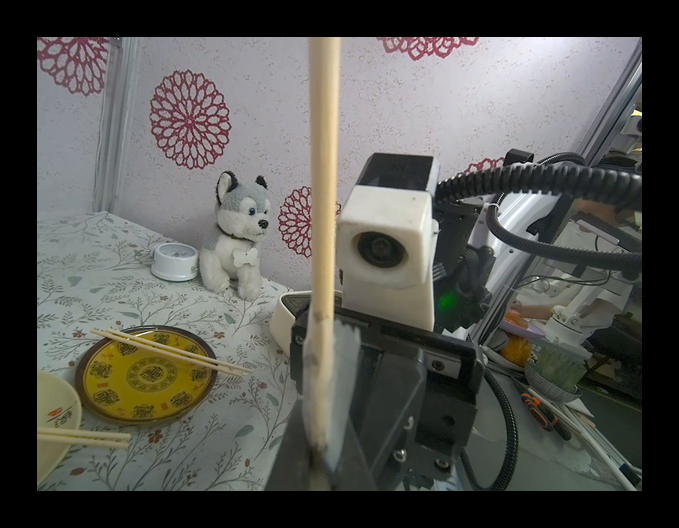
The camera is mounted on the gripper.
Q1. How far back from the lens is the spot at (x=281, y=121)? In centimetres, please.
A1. 62.6 cm

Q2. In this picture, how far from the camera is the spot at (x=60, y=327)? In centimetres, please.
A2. 34.6 cm

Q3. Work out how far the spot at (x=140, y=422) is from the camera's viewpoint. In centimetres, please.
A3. 28.6 cm

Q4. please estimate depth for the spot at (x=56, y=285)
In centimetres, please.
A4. 40.1 cm

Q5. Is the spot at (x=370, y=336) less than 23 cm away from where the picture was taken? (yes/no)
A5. yes

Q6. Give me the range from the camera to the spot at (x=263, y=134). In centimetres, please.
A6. 63.6 cm

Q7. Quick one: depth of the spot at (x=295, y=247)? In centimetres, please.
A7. 71.4 cm

